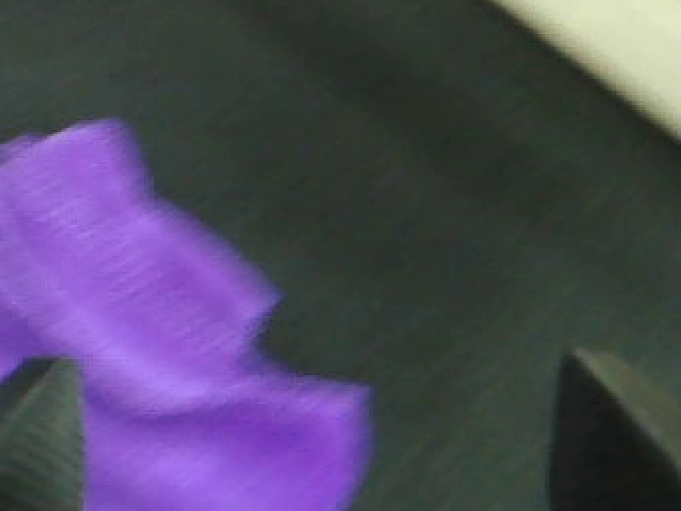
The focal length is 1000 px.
(1) How far is the towel located at (118,331) in front of your fingers, counting only the gripper's forward direction? In millimetres, please.
Solution: 96
(2) Is the target, the towel located at (118,331), left or right of where the fingers are?
Solution: left
